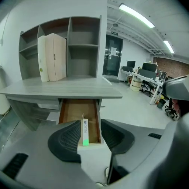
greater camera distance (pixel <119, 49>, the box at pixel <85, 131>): pixel <119, 49>
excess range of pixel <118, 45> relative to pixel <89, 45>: 226.9 centimetres
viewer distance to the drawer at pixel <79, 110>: 30.9 centimetres
